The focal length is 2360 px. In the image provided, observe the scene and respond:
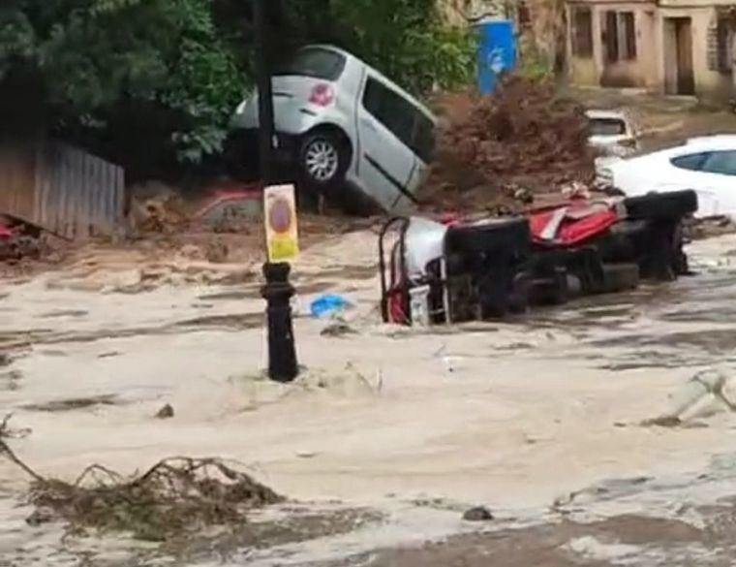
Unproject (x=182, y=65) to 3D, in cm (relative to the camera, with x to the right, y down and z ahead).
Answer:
(-246, -289, 3120)

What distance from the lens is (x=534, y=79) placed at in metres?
35.1

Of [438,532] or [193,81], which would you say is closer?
[438,532]

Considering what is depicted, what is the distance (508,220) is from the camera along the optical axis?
20.0m

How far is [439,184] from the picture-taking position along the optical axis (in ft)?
104

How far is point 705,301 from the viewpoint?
2028 cm

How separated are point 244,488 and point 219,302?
11.9 metres

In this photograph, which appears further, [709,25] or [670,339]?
[709,25]

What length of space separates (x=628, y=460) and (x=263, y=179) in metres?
3.93

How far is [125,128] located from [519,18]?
30965 mm

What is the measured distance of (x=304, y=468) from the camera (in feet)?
38.6

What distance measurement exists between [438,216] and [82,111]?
182 inches

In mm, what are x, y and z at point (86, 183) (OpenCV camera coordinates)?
(-3511, -1245, 29406)

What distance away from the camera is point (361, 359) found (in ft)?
53.8

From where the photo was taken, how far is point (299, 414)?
13656 millimetres

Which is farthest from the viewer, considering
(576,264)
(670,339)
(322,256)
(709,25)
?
(709,25)

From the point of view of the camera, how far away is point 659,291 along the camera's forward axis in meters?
21.4

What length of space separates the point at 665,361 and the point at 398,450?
4.13 meters

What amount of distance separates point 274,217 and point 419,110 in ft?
58.2

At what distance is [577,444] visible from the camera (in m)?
12.1

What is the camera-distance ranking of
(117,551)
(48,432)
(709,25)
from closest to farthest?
(117,551) < (48,432) < (709,25)

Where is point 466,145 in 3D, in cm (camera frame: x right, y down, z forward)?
(136, -190, 3250)

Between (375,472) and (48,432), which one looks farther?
(48,432)
